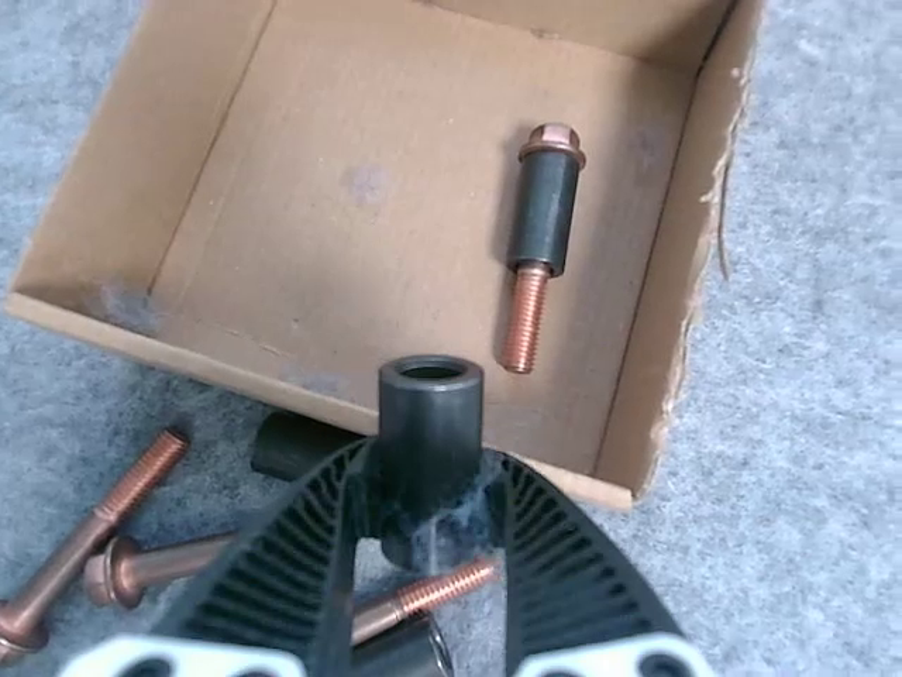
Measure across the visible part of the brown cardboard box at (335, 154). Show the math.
Physical span ≈ 15.7 cm
Opposite edges: (109, 90), (706, 259)
Apparent span = √((706 − 109)² + (259 − 90)²) = 620 px
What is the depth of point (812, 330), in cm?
19.5
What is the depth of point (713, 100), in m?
0.18
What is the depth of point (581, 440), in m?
0.19
